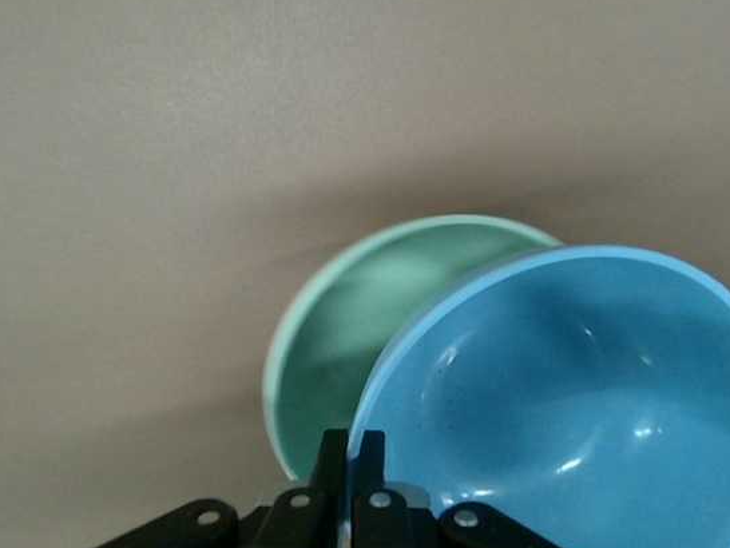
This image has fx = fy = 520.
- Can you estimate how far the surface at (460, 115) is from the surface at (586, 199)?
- 2.7 inches.
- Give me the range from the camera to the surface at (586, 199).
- 9.0 inches.
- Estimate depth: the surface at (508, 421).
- 7.3 inches.
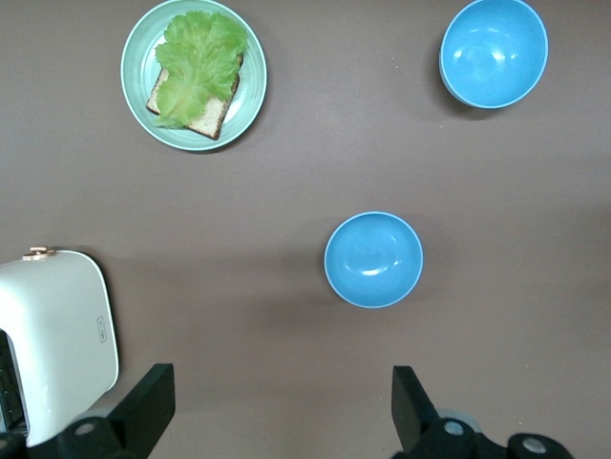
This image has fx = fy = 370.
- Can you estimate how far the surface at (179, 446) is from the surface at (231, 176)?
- 17.9 inches.
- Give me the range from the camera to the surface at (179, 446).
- 24.1 inches.
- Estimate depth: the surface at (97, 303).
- 20.8 inches.
